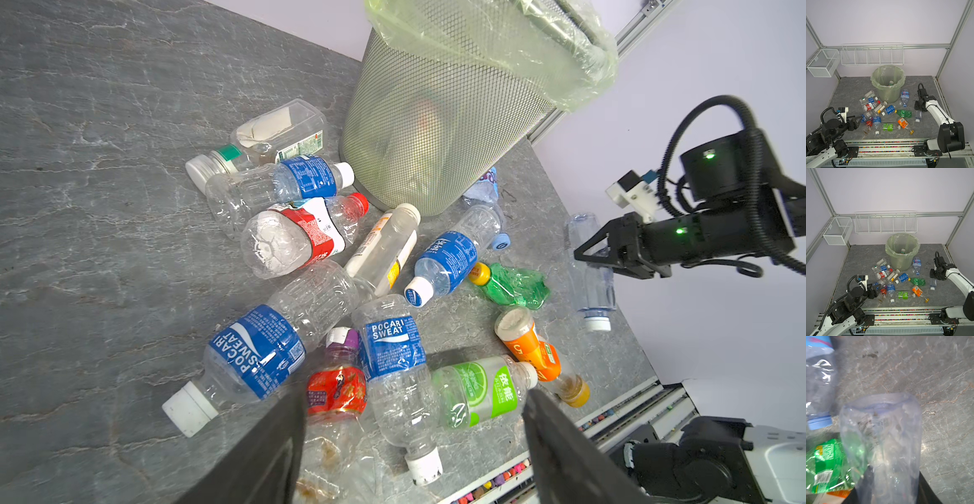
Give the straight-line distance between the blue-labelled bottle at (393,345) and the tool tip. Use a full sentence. The blue-labelled bottle at (393,345) lies roughly 188 mm from the fingertips.
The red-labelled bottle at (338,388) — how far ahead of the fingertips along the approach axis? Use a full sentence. The axial distance from the jaws to the red-labelled bottle at (338,388) is 109 mm.
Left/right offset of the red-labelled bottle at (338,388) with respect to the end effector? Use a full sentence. The side offset from the fingertips to the red-labelled bottle at (338,388) works out to 58 mm to the left.
